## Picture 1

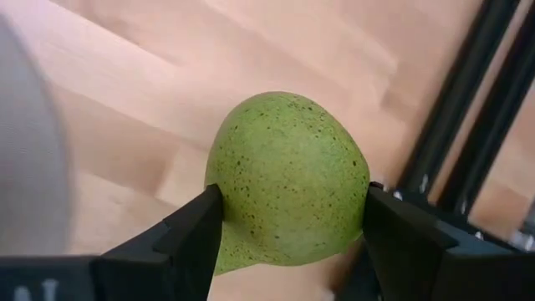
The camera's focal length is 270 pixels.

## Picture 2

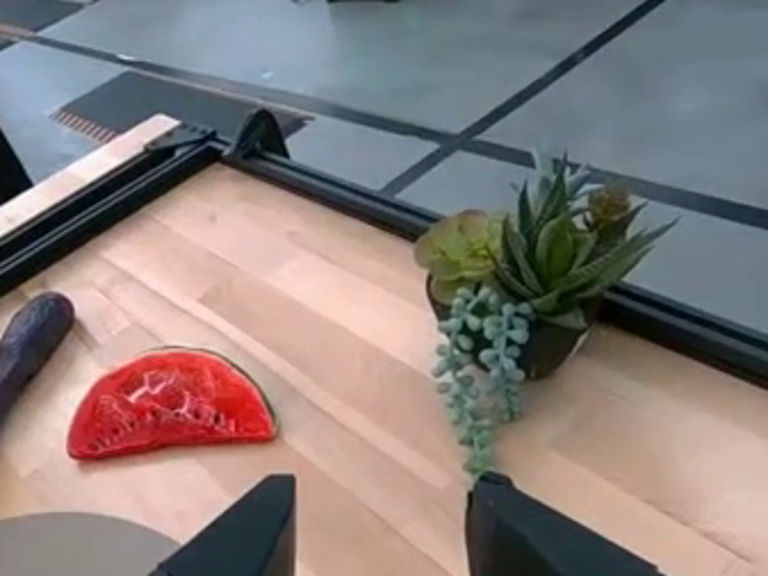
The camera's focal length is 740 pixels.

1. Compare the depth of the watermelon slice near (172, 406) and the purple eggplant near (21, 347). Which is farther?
purple eggplant
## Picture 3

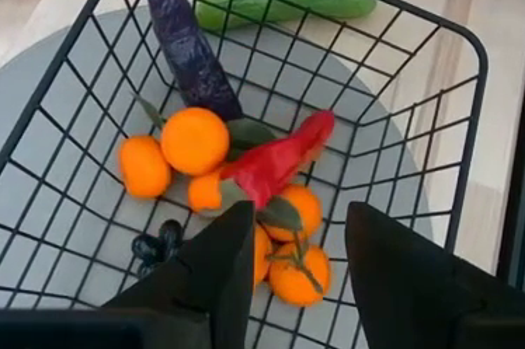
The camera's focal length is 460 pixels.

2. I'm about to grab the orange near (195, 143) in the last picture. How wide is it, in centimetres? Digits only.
4.5
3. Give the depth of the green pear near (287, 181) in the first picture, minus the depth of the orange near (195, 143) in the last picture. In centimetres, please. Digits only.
-21.5
